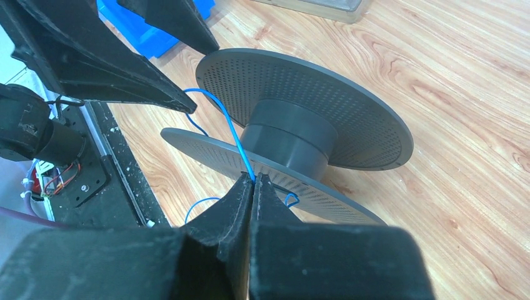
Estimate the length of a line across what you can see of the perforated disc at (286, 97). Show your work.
Real size ≈ 16.2 cm
Opposite edges: (201, 61), (411, 152)
Size in pixels = √((411 - 201)² + (152 - 61)²) = 229 px
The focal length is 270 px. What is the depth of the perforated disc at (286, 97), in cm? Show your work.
Depth = focal length · real size / size in pixels = 270 · 16.2 / 229 = 19.1 cm
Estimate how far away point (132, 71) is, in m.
0.141
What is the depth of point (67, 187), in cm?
42.4
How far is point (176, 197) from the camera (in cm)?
37.3
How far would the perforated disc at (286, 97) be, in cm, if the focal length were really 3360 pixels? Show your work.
Depth = focal length · real size / size in pixels = 3360 · 16.2 / 229 = 237.7 cm
